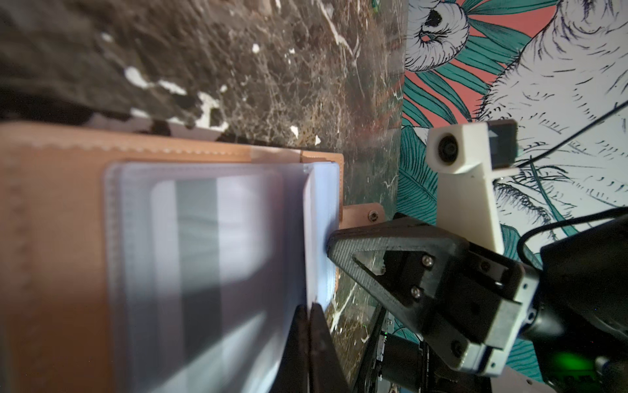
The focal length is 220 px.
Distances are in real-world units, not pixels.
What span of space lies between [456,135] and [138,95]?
17.2cm

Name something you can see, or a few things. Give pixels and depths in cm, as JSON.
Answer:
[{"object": "striped card", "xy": [197, 254], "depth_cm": 6.8}]

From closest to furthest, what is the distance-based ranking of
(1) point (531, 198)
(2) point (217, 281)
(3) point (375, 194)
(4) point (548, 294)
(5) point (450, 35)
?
(2) point (217, 281)
(4) point (548, 294)
(3) point (375, 194)
(1) point (531, 198)
(5) point (450, 35)

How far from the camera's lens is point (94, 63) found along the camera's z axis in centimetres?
4.8

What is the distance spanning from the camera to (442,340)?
13.3 cm

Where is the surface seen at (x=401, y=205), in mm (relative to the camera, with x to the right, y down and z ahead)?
(269, 43, 633)

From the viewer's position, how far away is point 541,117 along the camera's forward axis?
48.5 cm

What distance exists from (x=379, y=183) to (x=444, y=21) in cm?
51.1

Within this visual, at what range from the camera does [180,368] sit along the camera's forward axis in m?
0.065

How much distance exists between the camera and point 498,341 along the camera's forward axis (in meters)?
0.120

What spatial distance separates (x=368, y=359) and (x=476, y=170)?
295mm

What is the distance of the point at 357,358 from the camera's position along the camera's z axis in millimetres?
279

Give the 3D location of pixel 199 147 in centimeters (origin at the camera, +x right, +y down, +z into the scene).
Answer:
(-3.4, -1.2, 6.9)

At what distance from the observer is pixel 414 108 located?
604 mm

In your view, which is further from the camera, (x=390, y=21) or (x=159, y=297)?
(x=390, y=21)

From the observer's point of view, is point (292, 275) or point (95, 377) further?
point (292, 275)

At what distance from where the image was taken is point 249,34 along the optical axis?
0.285 ft

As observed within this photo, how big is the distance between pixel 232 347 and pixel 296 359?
1.22 inches
